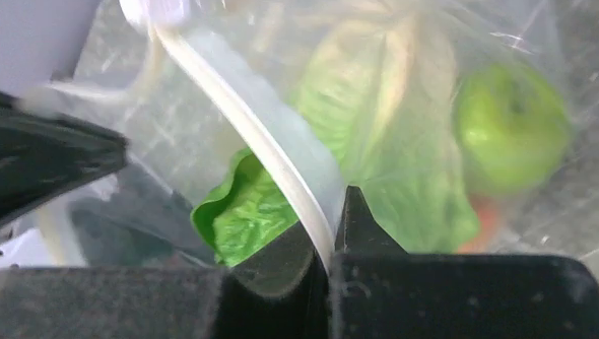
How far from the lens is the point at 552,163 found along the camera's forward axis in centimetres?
34.6

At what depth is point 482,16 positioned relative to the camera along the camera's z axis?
367 mm

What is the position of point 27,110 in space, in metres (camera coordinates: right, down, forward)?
(-0.108, -0.024, 0.191)

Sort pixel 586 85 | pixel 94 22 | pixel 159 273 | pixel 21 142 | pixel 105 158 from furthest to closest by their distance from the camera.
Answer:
1. pixel 94 22
2. pixel 586 85
3. pixel 105 158
4. pixel 21 142
5. pixel 159 273

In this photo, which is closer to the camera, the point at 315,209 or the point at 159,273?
the point at 159,273

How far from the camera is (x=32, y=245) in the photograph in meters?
0.448

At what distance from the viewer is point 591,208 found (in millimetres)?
342

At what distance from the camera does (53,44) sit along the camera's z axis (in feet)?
2.144

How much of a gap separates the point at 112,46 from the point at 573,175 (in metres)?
0.586

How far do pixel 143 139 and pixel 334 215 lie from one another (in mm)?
542

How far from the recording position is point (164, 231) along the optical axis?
0.558 meters

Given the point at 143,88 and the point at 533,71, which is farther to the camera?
the point at 143,88

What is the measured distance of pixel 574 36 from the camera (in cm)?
33.2

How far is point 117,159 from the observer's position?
20.8cm

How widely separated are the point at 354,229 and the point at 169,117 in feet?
1.709

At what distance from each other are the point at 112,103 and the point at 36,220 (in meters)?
0.212

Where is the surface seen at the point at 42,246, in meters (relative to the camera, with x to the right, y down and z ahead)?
(-0.239, 0.071, 0.454)

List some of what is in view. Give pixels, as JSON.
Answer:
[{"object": "zipper", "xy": [257, 125]}, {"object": "green fruit", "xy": [511, 128]}]
